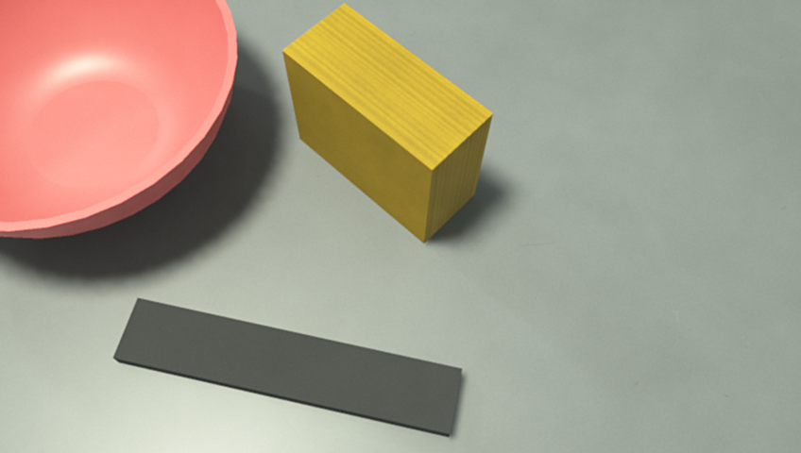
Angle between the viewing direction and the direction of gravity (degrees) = 27°
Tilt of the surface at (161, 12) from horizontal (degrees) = 57°
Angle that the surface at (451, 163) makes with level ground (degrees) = 90°
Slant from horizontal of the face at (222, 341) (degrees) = 0°
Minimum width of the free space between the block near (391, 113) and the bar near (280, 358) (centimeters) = 4.6 centimeters
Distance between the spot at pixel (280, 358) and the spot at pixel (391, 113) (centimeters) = 9.1 centimeters
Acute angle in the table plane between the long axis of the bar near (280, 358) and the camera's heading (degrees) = 80°
